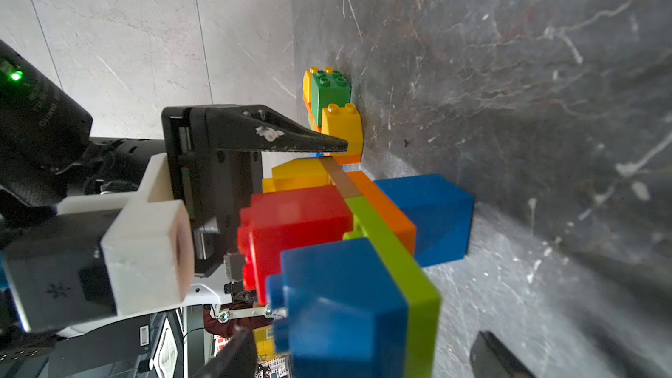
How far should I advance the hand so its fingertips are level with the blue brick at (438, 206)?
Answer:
Around 4.9cm to go.
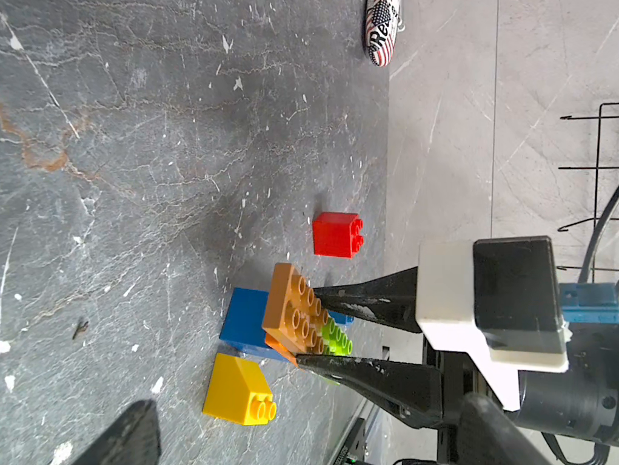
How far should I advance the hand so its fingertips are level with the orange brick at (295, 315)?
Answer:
Around 10.6cm to go.
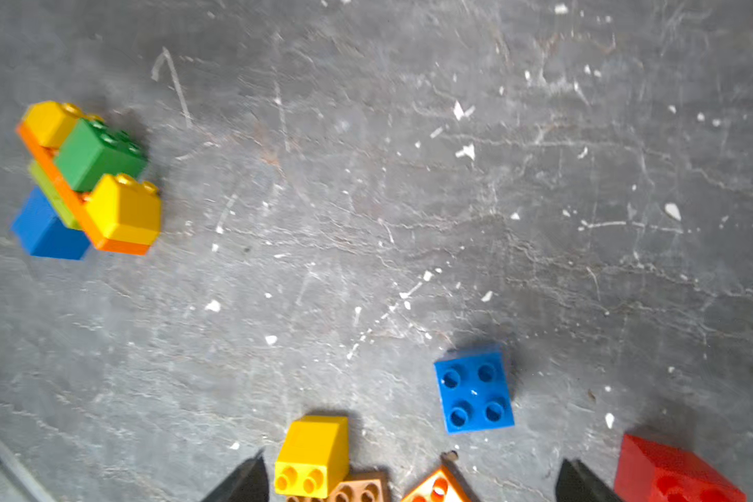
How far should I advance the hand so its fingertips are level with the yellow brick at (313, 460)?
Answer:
Around 6.6cm to go.
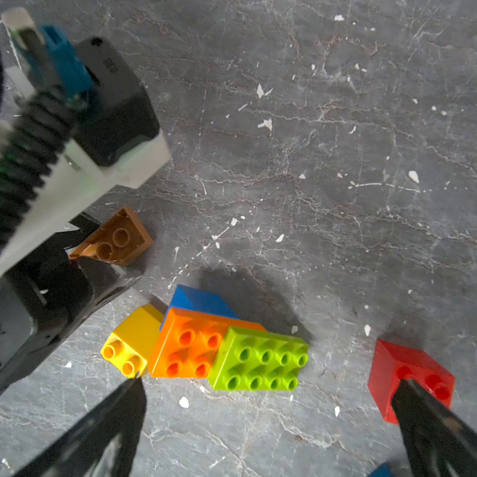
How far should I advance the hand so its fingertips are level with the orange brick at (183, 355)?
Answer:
Around 3.8cm to go.
